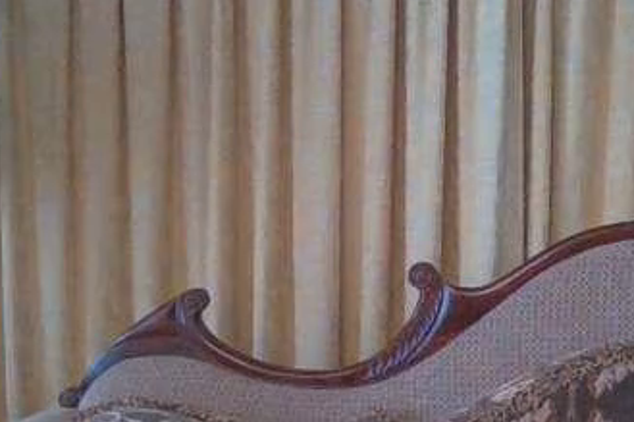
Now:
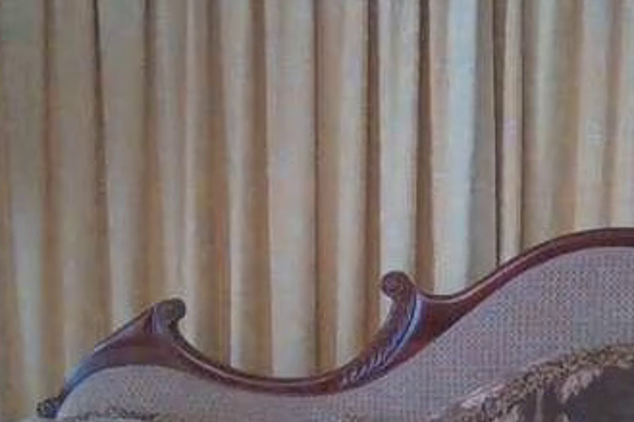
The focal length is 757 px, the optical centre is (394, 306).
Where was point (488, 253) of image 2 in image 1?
[516, 245]
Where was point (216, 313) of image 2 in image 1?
[239, 304]
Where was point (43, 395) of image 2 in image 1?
[65, 385]
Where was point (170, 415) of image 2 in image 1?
[194, 405]
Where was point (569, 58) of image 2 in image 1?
[600, 48]
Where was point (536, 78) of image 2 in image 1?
[566, 67]
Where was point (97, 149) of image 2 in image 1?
[121, 138]
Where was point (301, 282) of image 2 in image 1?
[325, 274]
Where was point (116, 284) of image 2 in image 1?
[139, 274]
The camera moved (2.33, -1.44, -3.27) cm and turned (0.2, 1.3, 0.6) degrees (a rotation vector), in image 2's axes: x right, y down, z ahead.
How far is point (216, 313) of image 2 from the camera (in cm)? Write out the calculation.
In image 1: (239, 304)
Lens distortion: small
Corrected for the turn = (239, 304) rotated by (-0.2, -1.3, -0.6) degrees = (221, 308)
Disparity in x = 221 - 216 = 5 px, too small to triangulate
Estimated depth ≈ 239.2 cm
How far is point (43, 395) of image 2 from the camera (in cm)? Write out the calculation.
In image 1: (65, 385)
Lens distortion: small
Corrected for the turn = (65, 385) rotated by (-0.2, -1.3, -0.6) degrees = (45, 392)
Disparity in y = 392 - 395 = -3 px, too small to triangulate
Estimated depth ≈ 251.0 cm
